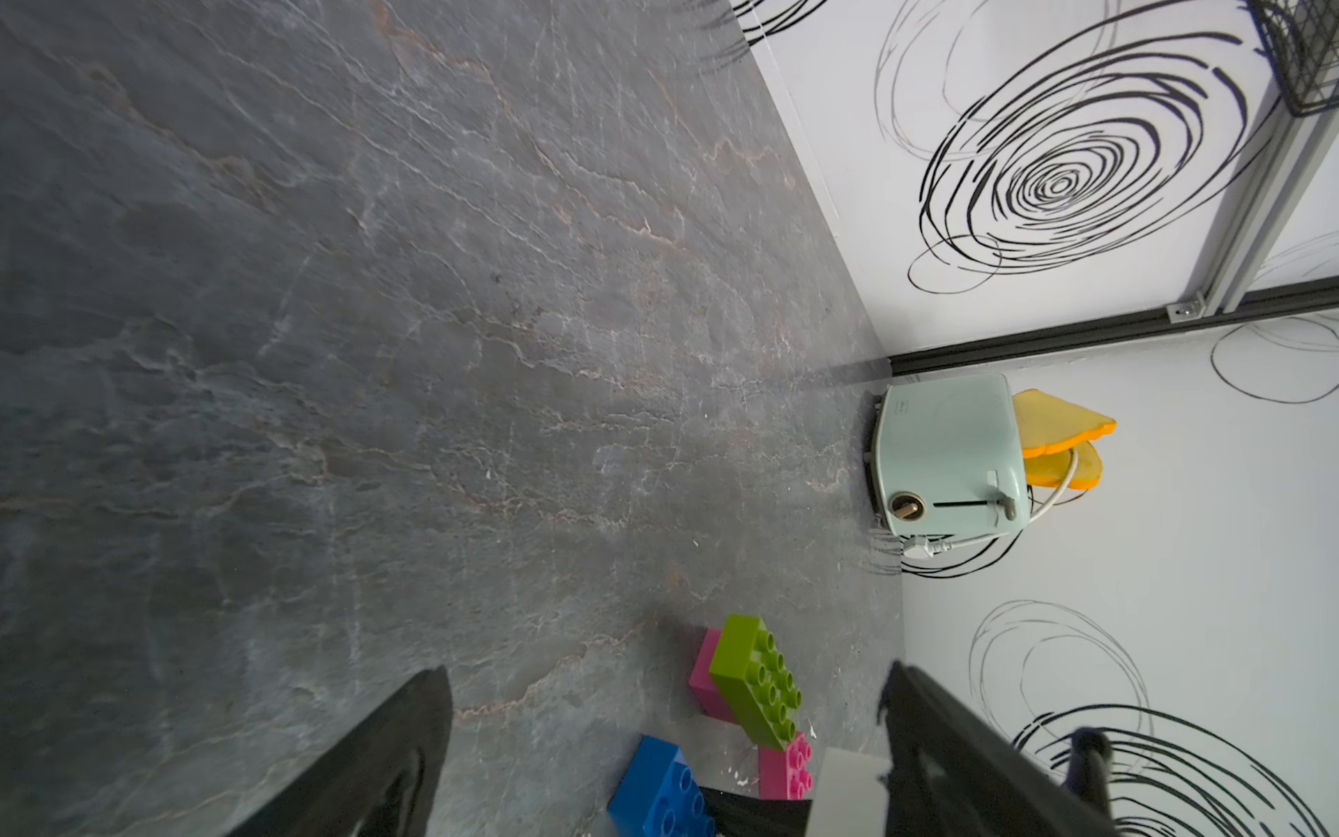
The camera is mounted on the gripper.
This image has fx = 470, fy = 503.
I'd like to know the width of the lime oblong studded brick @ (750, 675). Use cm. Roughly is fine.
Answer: The lime oblong studded brick @ (750, 675): about 3 cm.
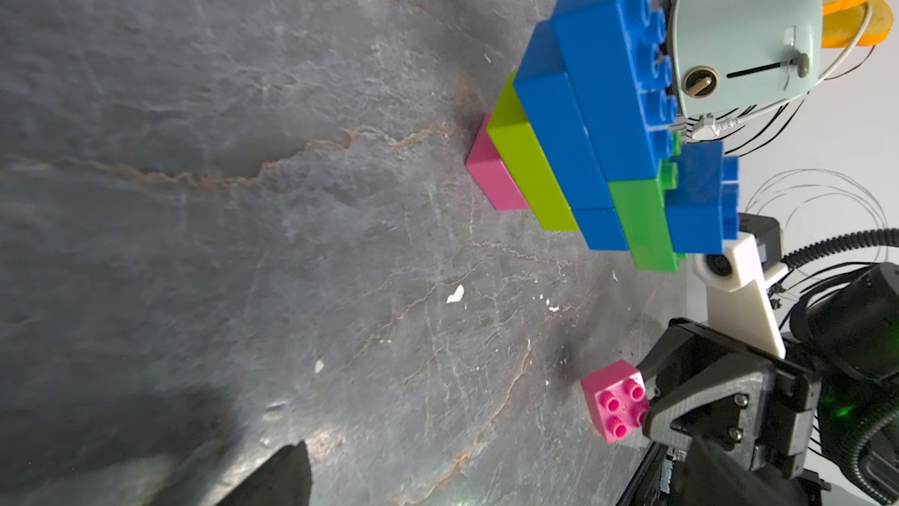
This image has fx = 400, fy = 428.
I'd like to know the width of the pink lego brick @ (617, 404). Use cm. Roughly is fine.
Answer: The pink lego brick @ (617, 404): about 4 cm.
